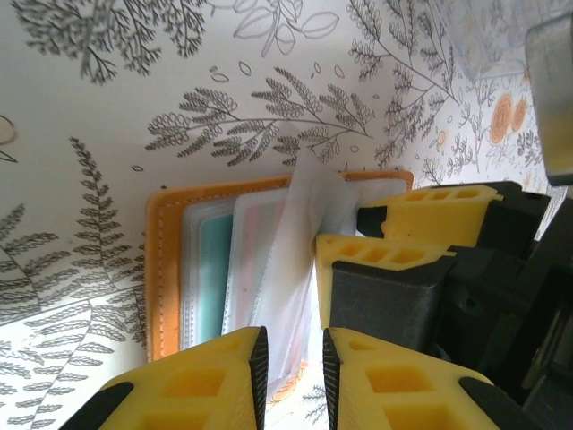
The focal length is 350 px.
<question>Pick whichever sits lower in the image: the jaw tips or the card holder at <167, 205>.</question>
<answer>the jaw tips</answer>
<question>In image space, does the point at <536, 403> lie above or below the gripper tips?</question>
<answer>below</answer>
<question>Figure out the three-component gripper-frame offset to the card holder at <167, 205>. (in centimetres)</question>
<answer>left by 4.0 centimeters, up by 2.7 centimeters, forward by 3.0 centimeters</answer>
